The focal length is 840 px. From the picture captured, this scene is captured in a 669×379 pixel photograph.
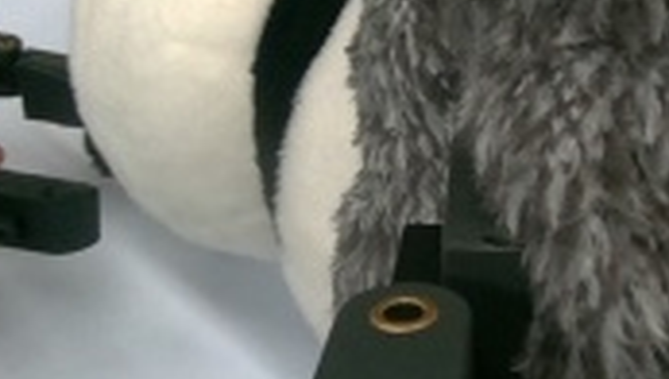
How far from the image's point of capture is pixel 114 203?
0.343 meters

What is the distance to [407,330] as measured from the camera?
0.237 ft

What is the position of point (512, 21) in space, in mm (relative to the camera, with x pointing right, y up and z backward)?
(18, 17, -84)

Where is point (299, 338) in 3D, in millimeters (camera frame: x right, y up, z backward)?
(-9, -45, -269)

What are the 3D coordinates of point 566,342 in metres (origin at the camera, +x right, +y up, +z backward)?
(0.021, -0.014, -0.076)

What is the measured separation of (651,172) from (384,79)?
0.135 ft

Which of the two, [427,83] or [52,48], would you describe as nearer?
[427,83]

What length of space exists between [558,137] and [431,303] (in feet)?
0.066

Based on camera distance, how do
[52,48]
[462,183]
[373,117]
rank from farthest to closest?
[52,48] → [373,117] → [462,183]

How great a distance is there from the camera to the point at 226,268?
29.9cm

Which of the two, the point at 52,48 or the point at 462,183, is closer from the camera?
the point at 462,183

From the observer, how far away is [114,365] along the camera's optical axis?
302mm

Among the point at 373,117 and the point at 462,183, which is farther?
the point at 373,117

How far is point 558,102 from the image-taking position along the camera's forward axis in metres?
0.080

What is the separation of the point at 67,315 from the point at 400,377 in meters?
0.276

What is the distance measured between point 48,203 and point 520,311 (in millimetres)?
199

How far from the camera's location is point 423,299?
0.075m

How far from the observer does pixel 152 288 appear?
1.021 feet

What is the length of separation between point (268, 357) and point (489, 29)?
0.658 ft

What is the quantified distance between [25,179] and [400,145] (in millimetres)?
179

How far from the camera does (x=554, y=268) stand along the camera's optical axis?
0.077m

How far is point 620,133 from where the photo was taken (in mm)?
77

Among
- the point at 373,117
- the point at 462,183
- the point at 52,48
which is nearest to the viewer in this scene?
the point at 462,183
